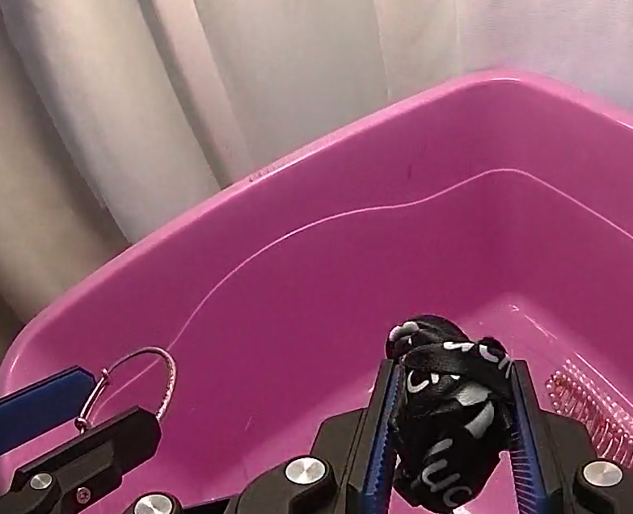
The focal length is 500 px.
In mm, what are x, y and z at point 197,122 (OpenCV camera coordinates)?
(-103, -109, 396)

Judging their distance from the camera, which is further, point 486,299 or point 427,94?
point 486,299

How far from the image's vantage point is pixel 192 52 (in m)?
0.351

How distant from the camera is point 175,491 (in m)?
0.312

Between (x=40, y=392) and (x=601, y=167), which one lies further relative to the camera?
(x=601, y=167)

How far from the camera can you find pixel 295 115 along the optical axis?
41.2cm

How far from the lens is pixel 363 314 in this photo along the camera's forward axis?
1.085 feet

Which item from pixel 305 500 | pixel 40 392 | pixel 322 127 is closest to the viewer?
pixel 305 500

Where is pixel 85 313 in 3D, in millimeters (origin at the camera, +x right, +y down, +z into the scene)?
(-128, 29, 249)

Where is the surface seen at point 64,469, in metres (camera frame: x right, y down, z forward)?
(-0.075, 0.057, 0.119)

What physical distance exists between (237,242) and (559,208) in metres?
0.192

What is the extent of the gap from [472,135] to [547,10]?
0.094m

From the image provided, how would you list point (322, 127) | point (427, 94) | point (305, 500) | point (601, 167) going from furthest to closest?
1. point (322, 127)
2. point (427, 94)
3. point (601, 167)
4. point (305, 500)

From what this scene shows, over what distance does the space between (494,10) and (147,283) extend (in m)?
0.241

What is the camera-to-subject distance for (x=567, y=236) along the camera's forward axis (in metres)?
0.279

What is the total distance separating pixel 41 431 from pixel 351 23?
366mm

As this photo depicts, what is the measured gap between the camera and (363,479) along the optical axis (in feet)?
0.248

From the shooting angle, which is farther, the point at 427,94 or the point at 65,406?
the point at 427,94

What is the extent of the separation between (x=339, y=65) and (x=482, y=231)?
0.616 ft

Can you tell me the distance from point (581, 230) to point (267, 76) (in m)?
0.265

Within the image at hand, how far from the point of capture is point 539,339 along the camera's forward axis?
33.5 cm

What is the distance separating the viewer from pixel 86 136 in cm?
33.7

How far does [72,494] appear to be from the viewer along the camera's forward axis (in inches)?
4.43
